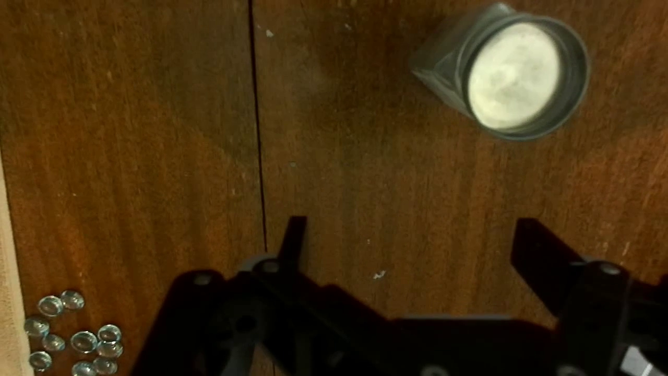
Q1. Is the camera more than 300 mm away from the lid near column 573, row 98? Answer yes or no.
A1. No.

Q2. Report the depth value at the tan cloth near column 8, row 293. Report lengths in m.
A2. Looks like 0.323 m.

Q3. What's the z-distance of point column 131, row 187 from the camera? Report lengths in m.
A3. I'd say 0.284 m.

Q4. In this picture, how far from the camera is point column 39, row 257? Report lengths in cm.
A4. 30.9 cm, roughly.

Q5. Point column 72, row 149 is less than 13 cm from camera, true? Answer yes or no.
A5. No.

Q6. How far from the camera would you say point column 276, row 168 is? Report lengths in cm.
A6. Estimated at 27.6 cm.

